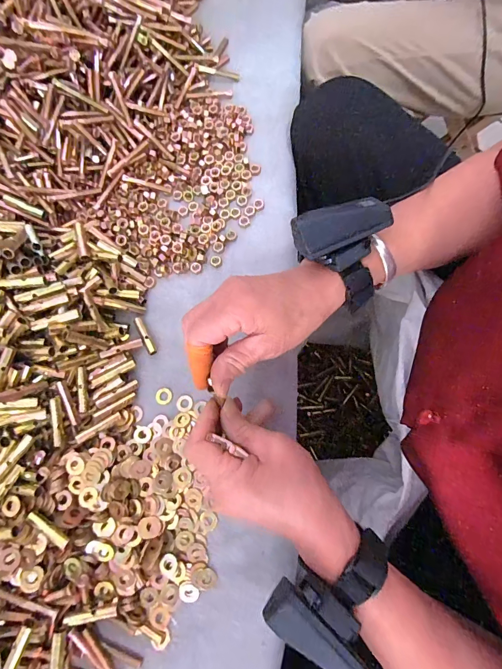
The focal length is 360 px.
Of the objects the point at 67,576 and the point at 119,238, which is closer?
the point at 67,576

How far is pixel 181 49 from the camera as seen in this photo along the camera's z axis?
1.388ft

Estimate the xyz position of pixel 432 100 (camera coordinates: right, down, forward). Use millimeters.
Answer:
(272, -351, 533)

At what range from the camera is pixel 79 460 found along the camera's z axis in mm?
322

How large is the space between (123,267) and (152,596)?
1.030 ft

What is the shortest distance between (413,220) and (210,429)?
23.9cm

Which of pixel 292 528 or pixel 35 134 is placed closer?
pixel 292 528

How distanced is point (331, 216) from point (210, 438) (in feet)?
0.620

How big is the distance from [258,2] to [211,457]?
22.93 inches

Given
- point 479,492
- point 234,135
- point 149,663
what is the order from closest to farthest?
point 479,492
point 149,663
point 234,135

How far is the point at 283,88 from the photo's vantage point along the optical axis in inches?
17.29

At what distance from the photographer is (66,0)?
360mm

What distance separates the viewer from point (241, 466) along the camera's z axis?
0.260 meters

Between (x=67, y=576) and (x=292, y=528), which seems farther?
(x=67, y=576)

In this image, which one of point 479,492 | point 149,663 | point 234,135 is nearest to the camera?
point 479,492

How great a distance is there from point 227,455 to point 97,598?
183 mm

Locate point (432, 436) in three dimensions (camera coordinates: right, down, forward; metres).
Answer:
(0.140, 0.078, 0.274)

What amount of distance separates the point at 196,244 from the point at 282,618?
339 millimetres

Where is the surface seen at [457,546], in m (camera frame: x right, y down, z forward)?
(0.150, 0.154, 0.258)

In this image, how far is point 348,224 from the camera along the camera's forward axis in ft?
0.863

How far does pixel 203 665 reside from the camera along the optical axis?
0.988 feet

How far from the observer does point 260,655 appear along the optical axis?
30.3 cm

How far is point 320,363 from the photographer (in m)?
0.668
